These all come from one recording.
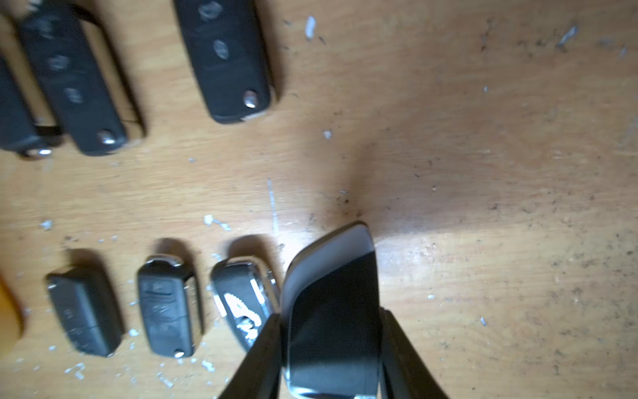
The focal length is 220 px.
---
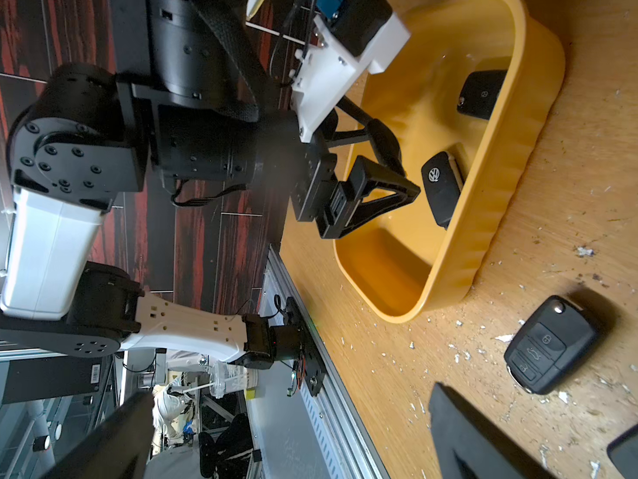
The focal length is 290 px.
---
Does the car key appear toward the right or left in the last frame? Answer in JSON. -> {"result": "right"}
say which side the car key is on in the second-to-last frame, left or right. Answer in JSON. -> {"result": "left"}
